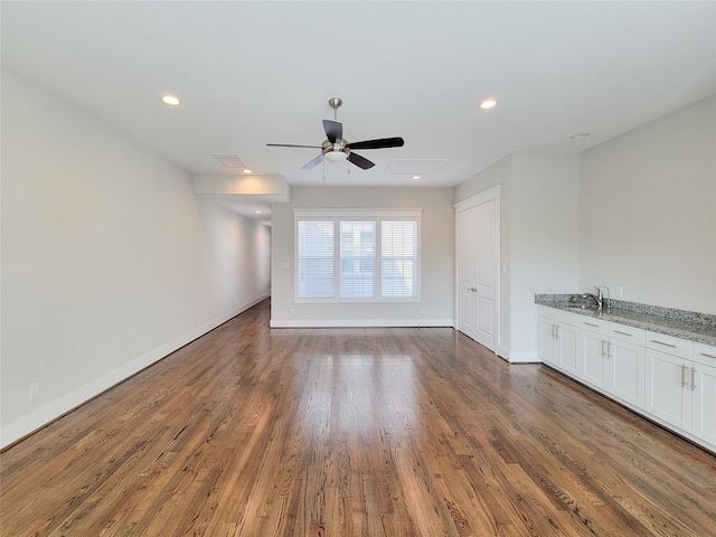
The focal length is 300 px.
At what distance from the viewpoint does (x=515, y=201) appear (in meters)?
4.07

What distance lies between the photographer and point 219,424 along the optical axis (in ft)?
8.41

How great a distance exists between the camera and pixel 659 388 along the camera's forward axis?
2494mm

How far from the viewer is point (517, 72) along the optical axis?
2.30 m

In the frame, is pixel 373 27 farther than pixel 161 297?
No

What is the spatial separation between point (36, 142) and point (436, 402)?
4.23 meters

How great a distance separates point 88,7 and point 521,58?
9.08ft

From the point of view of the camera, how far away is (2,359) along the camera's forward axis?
7.36 feet

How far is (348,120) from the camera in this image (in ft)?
10.1

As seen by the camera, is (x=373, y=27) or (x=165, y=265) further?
(x=165, y=265)

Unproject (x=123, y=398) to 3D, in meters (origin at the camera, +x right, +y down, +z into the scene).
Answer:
(-2.38, 1.32, 3.03)

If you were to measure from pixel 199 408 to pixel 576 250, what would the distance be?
4.92 meters

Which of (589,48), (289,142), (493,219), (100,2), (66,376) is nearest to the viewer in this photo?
(100,2)

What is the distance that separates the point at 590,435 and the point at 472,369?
1505mm

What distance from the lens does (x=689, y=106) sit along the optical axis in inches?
110

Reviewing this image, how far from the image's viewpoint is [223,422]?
260 centimetres

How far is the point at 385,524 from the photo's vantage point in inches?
62.6

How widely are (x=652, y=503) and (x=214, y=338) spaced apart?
556 cm

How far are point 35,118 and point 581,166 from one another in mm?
5910

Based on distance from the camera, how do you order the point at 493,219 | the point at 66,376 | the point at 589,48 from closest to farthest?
the point at 589,48 < the point at 66,376 < the point at 493,219

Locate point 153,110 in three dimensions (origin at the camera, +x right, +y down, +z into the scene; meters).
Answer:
(-1.99, -1.54, 2.91)

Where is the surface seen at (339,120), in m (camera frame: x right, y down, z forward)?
(-0.19, -1.52, 3.07)

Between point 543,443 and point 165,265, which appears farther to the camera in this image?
point 165,265
